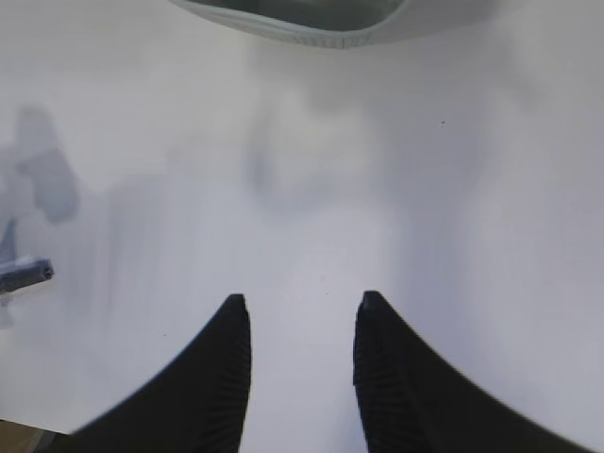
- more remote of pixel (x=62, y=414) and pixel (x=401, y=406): pixel (x=62, y=414)
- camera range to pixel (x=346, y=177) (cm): 31.8
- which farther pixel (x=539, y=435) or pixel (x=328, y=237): pixel (x=328, y=237)
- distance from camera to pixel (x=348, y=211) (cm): 32.0
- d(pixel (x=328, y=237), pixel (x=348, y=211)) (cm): 2.3
